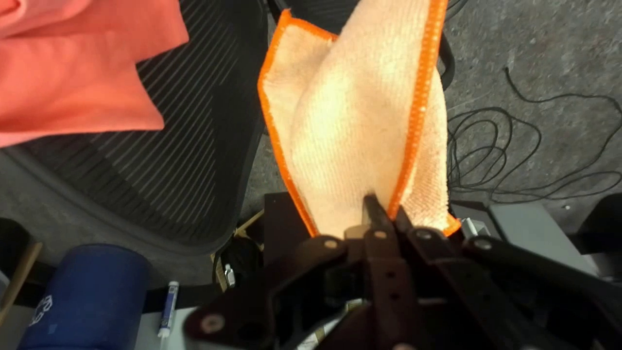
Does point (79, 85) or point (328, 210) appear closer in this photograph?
point (328, 210)

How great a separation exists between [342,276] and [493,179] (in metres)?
1.922

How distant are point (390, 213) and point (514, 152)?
1806 mm

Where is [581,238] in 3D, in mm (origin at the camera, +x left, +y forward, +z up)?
(-1785, 2363, -419)

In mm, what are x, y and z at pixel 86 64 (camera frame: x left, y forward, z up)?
(187, 295, 92)

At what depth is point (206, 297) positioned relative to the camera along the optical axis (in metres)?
2.368

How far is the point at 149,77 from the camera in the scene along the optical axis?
0.405 meters

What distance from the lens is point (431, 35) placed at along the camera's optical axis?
0.122 meters

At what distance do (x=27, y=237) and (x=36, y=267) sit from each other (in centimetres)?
24.5

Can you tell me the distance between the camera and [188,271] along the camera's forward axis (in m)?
2.231

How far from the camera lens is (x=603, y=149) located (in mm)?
1735

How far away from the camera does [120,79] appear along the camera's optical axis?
0.323 metres

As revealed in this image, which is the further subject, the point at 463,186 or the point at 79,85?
the point at 463,186

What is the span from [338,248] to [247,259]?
6.278 feet

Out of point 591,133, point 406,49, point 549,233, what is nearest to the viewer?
point 406,49

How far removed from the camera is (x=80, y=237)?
1879 mm

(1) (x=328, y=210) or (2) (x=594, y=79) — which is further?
(2) (x=594, y=79)

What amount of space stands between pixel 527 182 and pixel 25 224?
8.318 ft

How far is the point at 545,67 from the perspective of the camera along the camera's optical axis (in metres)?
1.370

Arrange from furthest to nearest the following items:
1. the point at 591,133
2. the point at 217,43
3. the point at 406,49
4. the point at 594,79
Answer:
the point at 591,133 > the point at 594,79 > the point at 217,43 > the point at 406,49

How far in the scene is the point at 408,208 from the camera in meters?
0.154

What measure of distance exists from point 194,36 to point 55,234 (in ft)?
6.054

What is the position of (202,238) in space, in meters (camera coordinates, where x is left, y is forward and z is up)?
(0.147, 0.477, -0.085)
